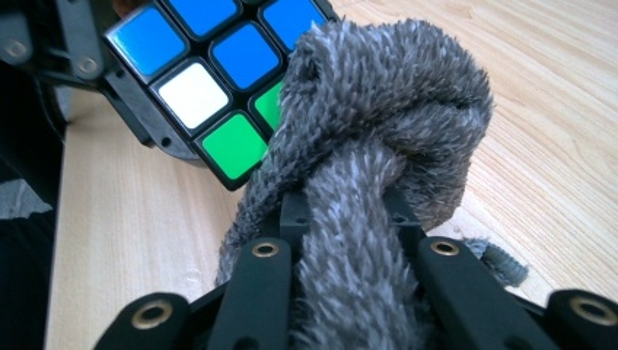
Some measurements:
The real-world distance between the cloth near (379, 159) and pixel (261, 266) is approximately 4.3 cm.
Comparing the cloth near (379, 159) with pixel (35, 292), the object at greater depth is pixel (35, 292).
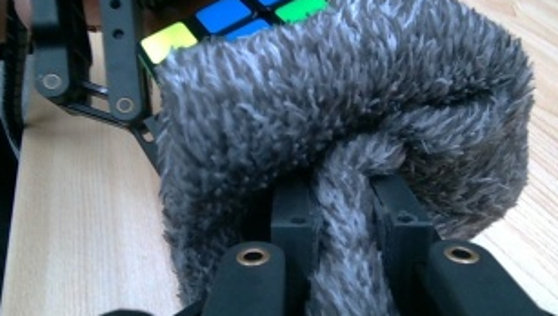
The real-world distance between pixel (508, 53) and the grey fuzzy cloth near (353, 118) is approximately 3.8 cm.
Comparing pixel (42, 2) with pixel (508, 53), the object at greater depth is pixel (42, 2).
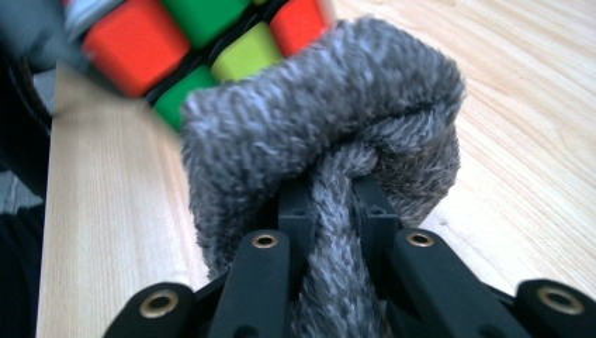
The real-world distance between pixel (523, 242) and pixel (243, 102) is approximately 18.4 cm.
